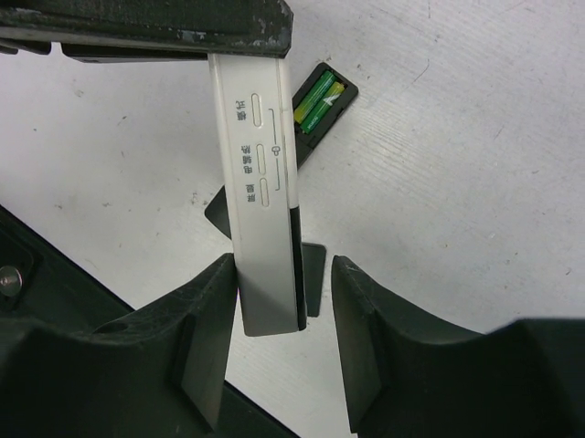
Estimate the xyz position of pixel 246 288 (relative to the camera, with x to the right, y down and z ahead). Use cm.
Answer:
(-1.6, 2.6, 13.2)

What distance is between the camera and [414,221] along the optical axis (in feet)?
0.861

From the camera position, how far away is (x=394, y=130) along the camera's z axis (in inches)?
10.33

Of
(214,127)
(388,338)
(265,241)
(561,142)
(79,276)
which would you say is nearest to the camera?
(388,338)

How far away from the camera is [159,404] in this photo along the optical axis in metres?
0.064

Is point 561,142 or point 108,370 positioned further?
point 561,142

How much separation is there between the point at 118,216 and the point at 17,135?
5.34 inches

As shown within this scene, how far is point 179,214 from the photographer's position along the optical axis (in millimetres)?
306

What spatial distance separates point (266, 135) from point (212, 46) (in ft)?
0.098

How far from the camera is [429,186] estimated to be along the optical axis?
0.259 m

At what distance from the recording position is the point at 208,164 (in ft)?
0.975

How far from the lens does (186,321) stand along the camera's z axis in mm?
80

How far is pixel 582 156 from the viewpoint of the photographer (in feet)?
0.773

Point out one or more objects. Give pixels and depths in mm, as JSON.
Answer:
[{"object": "white stick", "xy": [261, 210], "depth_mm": 123}]

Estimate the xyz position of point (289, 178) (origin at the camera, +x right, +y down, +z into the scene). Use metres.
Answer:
(0.000, -0.013, 0.121)

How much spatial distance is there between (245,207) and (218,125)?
0.028 meters

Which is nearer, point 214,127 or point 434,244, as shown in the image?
point 434,244

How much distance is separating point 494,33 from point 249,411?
0.343 metres
